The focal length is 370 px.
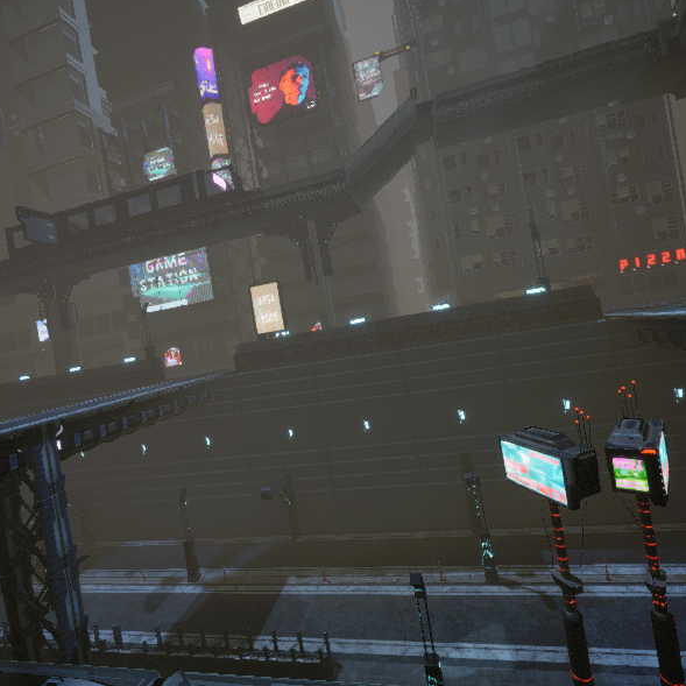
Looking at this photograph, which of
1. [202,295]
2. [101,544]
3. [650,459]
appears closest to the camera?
[650,459]

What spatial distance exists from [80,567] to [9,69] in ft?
205

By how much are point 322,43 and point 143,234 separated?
24.9 meters

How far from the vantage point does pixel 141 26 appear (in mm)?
39143

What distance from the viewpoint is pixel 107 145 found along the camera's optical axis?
167 feet

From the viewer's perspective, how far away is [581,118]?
3094 cm

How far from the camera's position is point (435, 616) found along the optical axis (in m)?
17.8

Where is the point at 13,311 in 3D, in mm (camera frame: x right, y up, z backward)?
(-45381, 4409, -50165)

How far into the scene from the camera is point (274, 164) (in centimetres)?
3779

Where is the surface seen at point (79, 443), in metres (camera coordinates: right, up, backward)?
(-11.63, -4.39, -16.34)

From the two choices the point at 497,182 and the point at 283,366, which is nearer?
the point at 283,366

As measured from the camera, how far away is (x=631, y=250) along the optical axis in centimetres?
2978

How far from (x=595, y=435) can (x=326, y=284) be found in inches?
797

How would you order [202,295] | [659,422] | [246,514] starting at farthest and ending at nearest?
[202,295] → [246,514] → [659,422]

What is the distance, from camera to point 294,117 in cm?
3404

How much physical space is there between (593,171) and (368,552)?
1330 inches

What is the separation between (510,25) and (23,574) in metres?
47.8

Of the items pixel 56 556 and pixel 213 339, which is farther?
pixel 213 339

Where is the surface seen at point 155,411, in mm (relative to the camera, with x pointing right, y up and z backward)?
(-10734, -3883, -21188)

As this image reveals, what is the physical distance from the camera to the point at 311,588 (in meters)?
21.0

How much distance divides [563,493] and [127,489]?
1227 inches

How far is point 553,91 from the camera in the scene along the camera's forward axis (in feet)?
74.6

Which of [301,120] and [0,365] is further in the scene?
[0,365]
